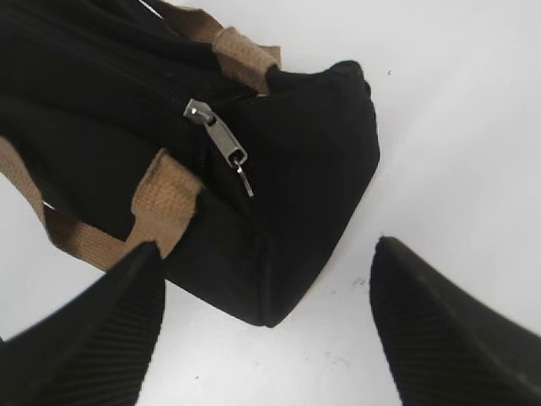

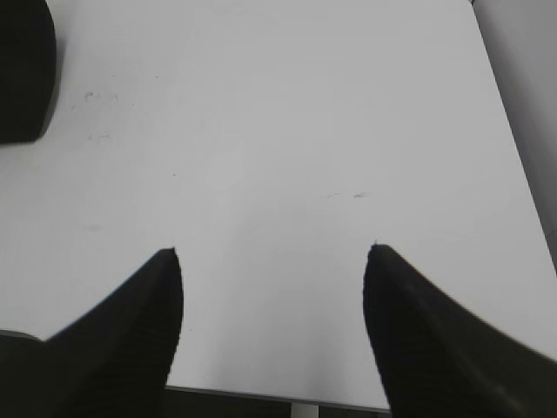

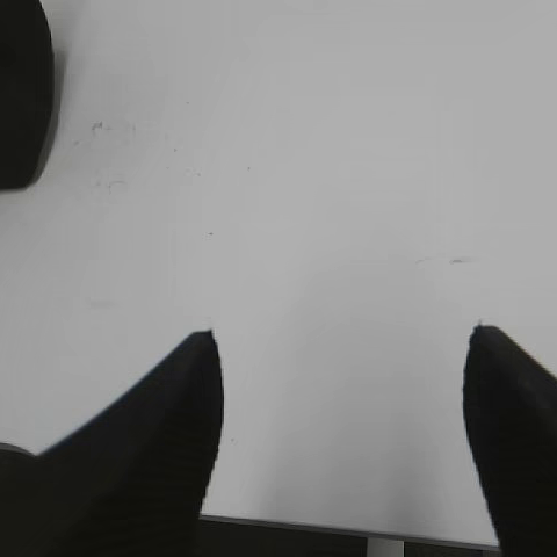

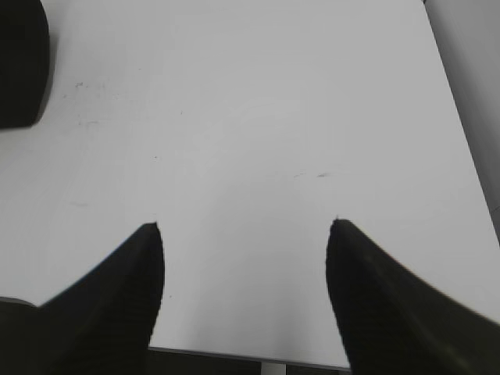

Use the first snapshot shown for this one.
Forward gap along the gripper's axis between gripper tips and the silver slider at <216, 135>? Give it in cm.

6.1 cm

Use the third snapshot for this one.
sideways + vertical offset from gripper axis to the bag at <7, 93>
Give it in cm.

20.2 cm left; 1.9 cm up

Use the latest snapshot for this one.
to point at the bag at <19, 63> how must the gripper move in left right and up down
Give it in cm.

20.2 cm left; 1.9 cm up

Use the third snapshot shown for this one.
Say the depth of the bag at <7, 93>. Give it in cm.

35.0 cm

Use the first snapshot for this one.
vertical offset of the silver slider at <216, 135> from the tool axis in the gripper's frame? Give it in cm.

2.3 cm up

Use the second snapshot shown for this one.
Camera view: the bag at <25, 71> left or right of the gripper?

left

